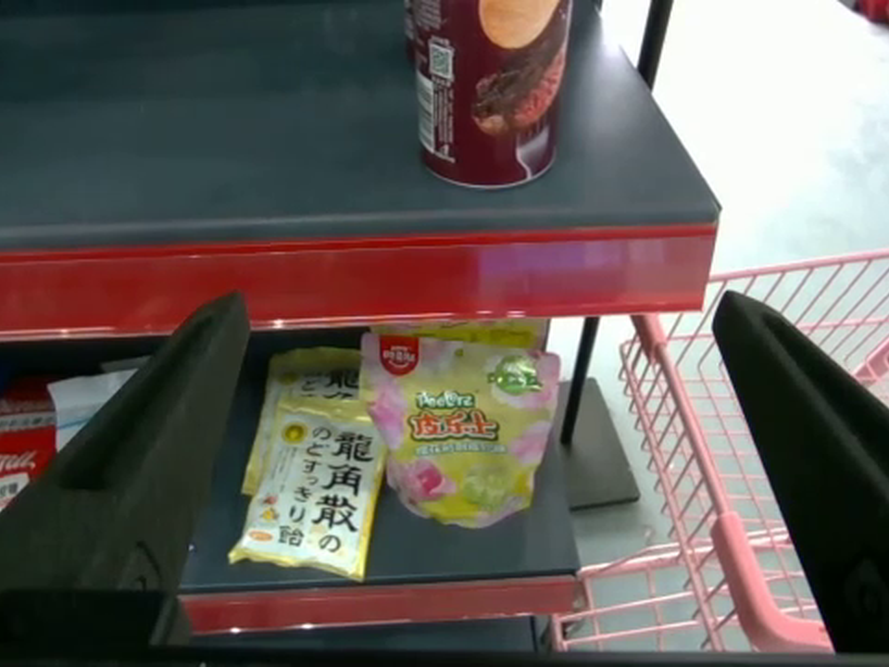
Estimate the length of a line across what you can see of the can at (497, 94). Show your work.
True span: about 6.2 cm
Opposite edges: (417, 94), (558, 94)
Apparent span = 558 - 417 = 141 px
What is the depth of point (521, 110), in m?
0.260
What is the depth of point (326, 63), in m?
0.399
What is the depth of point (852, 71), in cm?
229.6
